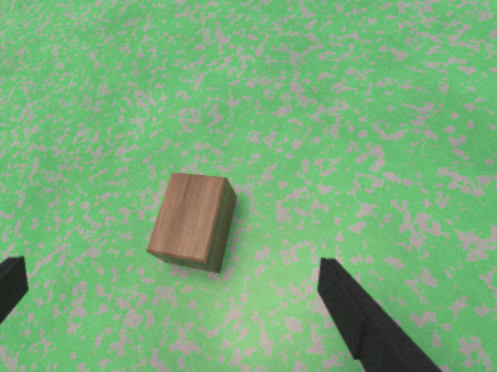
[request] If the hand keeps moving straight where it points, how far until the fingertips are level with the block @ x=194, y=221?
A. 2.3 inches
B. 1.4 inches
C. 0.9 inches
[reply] A.
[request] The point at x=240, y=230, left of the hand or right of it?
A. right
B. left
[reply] A.
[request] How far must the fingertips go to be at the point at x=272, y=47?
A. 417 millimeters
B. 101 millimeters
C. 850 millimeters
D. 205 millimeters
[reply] D.
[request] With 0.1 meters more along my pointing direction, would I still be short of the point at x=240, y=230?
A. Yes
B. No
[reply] B.
